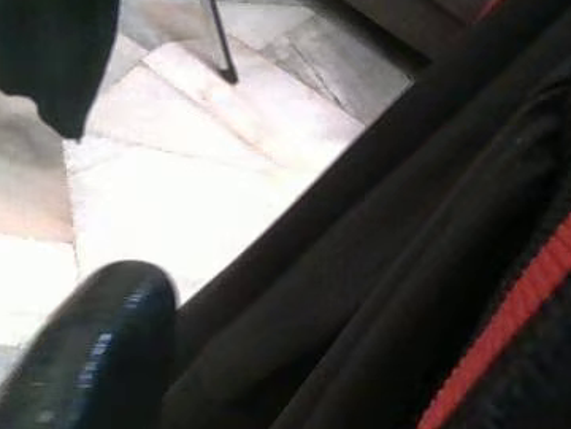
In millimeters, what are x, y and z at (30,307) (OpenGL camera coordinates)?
(-315, -116, -812)

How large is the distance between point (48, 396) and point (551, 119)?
65 mm

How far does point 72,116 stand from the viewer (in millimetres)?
897

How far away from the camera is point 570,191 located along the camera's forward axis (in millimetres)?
61

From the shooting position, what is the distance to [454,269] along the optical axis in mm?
81

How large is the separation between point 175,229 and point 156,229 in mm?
28

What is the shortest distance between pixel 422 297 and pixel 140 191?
3.077ft

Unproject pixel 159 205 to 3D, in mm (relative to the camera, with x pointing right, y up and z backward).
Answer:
(-189, 12, -983)

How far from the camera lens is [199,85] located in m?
1.206

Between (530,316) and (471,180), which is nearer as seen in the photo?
(530,316)

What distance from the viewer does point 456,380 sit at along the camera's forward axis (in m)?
0.062

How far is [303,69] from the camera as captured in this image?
53.40 inches

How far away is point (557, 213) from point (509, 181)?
0.71 inches

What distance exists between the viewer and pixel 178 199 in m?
1.004

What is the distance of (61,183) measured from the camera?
37.42 inches

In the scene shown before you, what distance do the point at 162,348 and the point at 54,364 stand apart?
0.96 inches

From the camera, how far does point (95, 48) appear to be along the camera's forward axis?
0.821 meters

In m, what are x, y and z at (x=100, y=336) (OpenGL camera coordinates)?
(-0.020, -0.013, -0.072)

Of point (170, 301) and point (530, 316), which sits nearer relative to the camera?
point (530, 316)

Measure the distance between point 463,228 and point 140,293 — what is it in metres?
0.043
